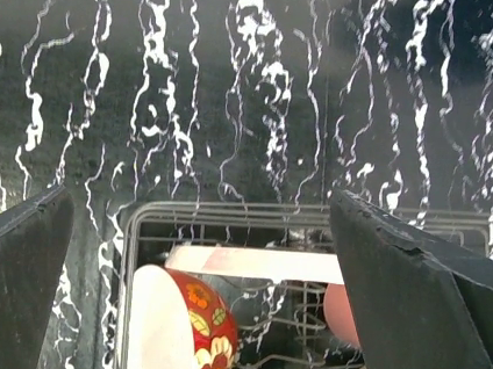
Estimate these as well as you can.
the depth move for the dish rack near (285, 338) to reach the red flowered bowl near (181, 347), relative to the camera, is closer
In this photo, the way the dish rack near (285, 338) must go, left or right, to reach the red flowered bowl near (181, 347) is left.
